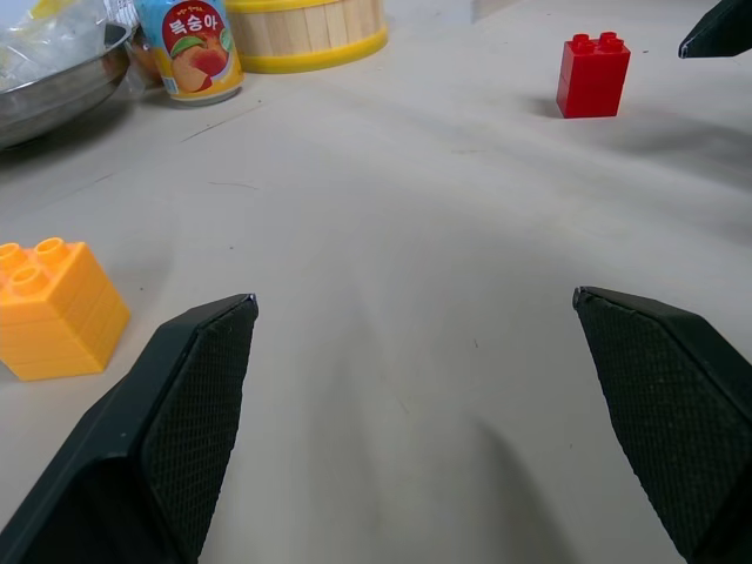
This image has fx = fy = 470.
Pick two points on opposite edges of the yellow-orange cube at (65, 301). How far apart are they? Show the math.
Actual span ≈ 4.7 cm
Opposite edges: (65, 242), (65, 376)
Span in pixels = 376 - 242 = 134 px
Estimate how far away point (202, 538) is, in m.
0.07
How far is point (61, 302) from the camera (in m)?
0.15
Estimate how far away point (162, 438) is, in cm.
6.1
